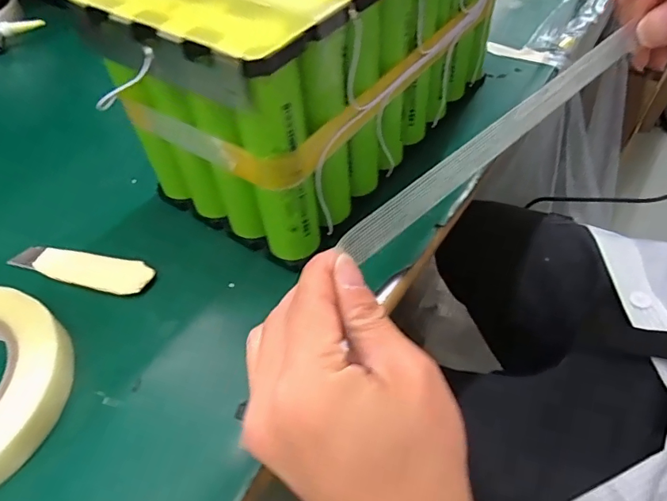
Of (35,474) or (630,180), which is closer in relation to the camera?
(35,474)

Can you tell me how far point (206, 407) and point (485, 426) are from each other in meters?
0.31

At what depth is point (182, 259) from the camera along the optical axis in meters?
0.32

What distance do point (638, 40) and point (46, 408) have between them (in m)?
0.38

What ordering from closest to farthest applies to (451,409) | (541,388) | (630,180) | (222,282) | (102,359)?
(451,409) → (102,359) → (222,282) → (541,388) → (630,180)

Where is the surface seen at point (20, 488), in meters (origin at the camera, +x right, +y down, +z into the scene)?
(-0.151, 0.115, 0.232)

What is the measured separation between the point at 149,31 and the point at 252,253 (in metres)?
0.14

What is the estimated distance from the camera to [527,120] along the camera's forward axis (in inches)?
9.84

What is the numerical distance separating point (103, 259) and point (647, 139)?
158.6cm

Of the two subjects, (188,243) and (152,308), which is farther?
(188,243)

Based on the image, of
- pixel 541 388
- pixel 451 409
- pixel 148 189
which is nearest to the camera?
pixel 451 409

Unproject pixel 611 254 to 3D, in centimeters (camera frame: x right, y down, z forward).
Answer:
(30.3, 0.4, 50.7)

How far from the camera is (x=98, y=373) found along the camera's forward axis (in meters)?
0.27

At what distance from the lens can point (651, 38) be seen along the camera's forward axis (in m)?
0.26

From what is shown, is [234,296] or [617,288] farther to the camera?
[617,288]

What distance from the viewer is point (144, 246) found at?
0.33m

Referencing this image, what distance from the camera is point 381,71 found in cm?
28.2

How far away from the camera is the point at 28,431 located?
0.790 feet

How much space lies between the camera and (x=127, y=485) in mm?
228

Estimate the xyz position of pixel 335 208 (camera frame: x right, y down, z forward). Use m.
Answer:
(0.001, -0.027, 0.312)

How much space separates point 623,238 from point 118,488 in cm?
52.5

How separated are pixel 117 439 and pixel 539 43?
0.49 metres

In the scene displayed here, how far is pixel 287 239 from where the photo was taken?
0.29 meters
